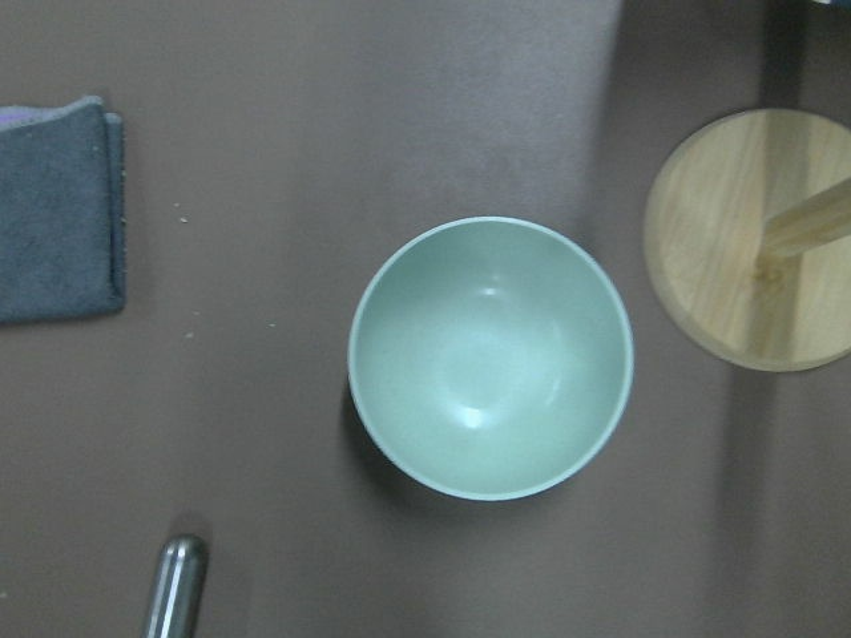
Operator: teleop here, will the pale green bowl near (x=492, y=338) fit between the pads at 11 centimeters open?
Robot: no
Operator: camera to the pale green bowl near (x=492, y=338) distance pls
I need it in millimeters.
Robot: About 341 millimeters.
